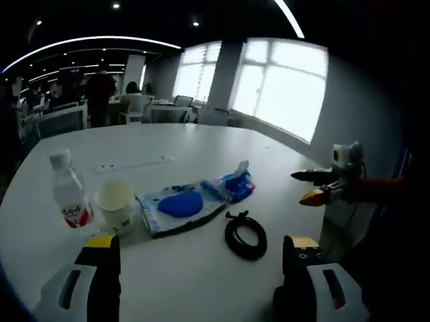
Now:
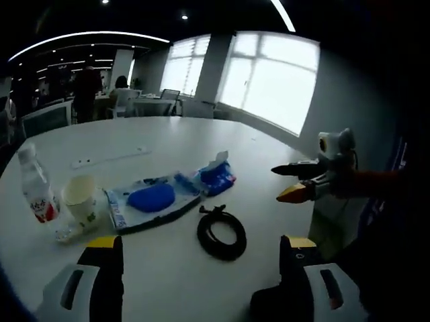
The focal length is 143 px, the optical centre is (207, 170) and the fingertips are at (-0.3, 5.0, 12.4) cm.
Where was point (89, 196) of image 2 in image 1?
[127, 203]
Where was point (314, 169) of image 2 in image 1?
[327, 176]
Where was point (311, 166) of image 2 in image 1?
[325, 173]
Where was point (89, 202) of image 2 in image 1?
[126, 208]
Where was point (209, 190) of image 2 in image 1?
[233, 197]
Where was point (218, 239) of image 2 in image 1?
[244, 242]
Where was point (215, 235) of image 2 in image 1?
[242, 238]
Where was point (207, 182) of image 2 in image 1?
[231, 189]
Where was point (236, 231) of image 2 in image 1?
[257, 234]
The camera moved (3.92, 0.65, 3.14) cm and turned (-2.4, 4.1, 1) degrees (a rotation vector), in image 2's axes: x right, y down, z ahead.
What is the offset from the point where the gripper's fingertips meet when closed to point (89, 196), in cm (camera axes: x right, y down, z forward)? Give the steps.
Same point in image 1: (127, 203)
Lens distortion: too large to triangulate
Depth: about 16.5 cm
Right of the camera: about -18.5 cm
Down from the camera: about 4.1 cm
Offset = (right, down, depth) - fingertips = (-18.5, 4.1, 16.5) - (-0.3, 5.0, 12.4) = (-18.2, -0.9, 4.1) cm
Between the fingers? no
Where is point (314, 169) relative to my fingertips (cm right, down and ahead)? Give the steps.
Same point in image 1: (327, 176)
Lens distortion: too large to triangulate
Depth: about 23.4 cm
Right of the camera: about 21.9 cm
Down from the camera: about -0.3 cm
Offset = (right, down, depth) - fingertips = (21.9, -0.3, 23.4) - (-0.3, 5.0, 12.4) = (22.2, -5.3, 11.0) cm
Between the fingers? no
